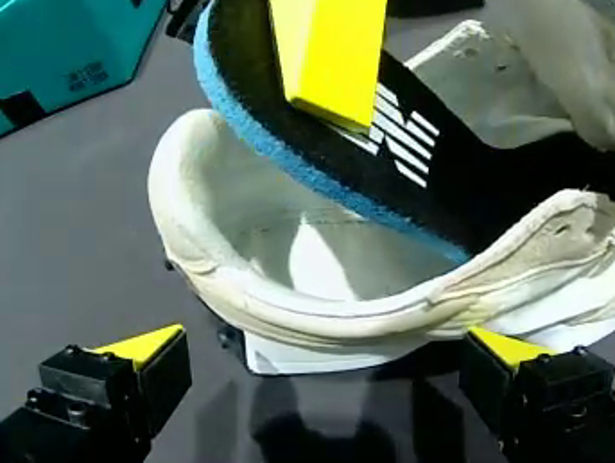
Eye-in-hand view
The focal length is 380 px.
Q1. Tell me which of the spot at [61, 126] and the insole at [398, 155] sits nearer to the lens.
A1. insole at [398, 155]

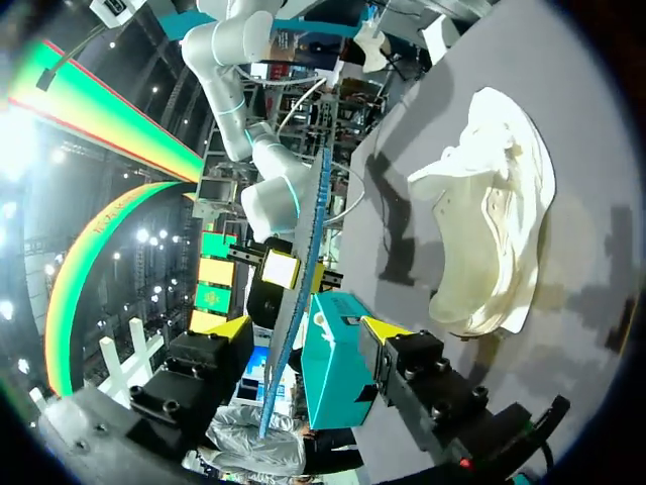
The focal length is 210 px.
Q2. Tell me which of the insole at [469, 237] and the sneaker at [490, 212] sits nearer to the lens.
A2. sneaker

